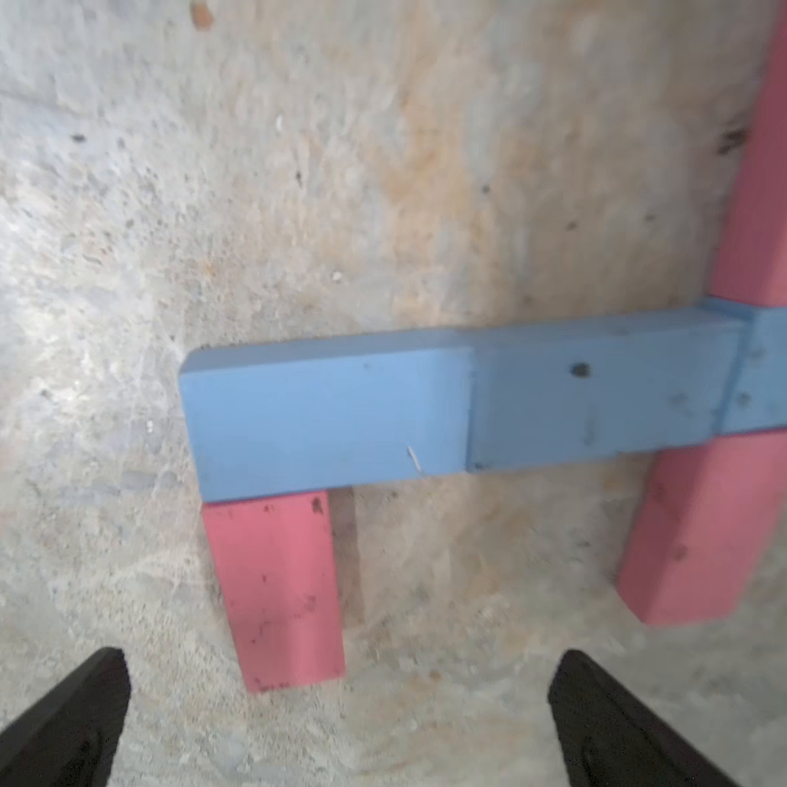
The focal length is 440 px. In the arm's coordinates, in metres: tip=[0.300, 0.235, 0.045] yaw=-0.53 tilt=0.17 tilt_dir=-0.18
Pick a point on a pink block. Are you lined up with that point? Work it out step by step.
Pink block: at (271, 534)
Spot straight below the gripper: (324, 591)
Gap right in the picture: about -0.012 m
Gap up in the picture: about 0.019 m
Picture right, in the arm's axes = (cos(yaw), sin(yaw)) = (cos(-0.53), sin(-0.53)) = (0.863, -0.506)
Picture up, in the arm's axes = (-sin(yaw), cos(yaw)) = (0.506, 0.863)
Move = gap right * picture right + gap up * picture up = -0.012 * (0.863, -0.506) + 0.019 * (0.506, 0.863) = (-0.001, 0.022) m
Target = tip + move = (0.300, 0.235) + (-0.001, 0.022) = (0.299, 0.257) m
Distance to move = sqrt((-0.001)^2 + 0.022^2) = 0.022 m
Lined up (within 0.02 m)? 0.022 >= 0.02, so no
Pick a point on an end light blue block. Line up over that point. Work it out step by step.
End light blue block: at (315, 414)
Spot straight below the gripper: (324, 591)
Gap right in the picture: about -0.001 m
Gap up in the picture: about 0.048 m
Picture right, in the arm's axes = (cos(yaw), sin(yaw)) = (cos(-0.53), sin(-0.53)) = (0.863, -0.506)
Picture up, in the arm's axes = (-sin(yaw), cos(yaw)) = (0.506, 0.863)
Move = gap right * picture right + gap up * picture up = -0.001 * (0.863, -0.506) + 0.048 * (0.506, 0.863) = (0.023, 0.042) m
Target = tip + move = (0.300, 0.235) + (0.023, 0.042) = (0.323, 0.277) m
Distance to move = sqrt(0.023^2 + 0.042^2) = 0.048 m
Lined up before moving (within 0.02 m)? 0.048 >= 0.02, so no
